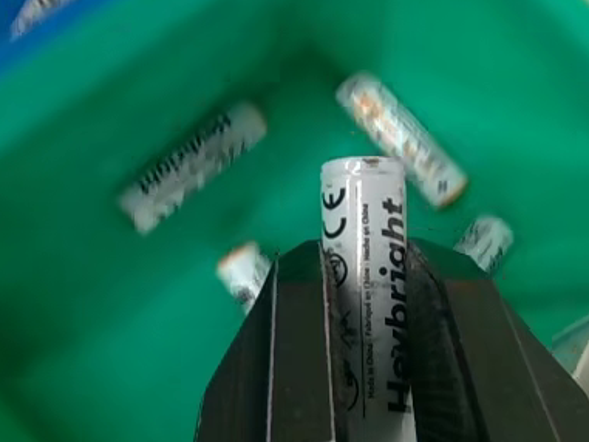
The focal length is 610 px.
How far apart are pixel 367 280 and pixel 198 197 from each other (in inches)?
3.85

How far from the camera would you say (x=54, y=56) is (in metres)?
0.098

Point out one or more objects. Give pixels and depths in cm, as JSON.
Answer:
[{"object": "battery", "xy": [367, 299], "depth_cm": 8.8}]

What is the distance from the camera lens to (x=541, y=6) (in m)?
0.121

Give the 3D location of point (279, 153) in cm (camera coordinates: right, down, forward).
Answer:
(-0.5, -2.1, 18.6)

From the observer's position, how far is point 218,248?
0.579 feet

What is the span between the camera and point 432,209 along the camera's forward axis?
0.627ft

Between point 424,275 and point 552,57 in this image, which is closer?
point 424,275

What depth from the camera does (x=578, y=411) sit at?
0.207 feet

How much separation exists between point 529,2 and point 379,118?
0.065 metres

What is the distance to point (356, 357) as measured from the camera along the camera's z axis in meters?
0.086

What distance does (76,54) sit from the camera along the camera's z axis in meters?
0.099

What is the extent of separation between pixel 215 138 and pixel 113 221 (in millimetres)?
38

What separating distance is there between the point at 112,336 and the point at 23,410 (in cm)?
2.8

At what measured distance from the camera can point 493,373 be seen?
0.064m

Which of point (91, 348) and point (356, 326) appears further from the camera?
point (91, 348)

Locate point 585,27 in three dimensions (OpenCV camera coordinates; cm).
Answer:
(5.8, -3.9, 12.1)

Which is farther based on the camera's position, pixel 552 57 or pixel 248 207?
pixel 248 207
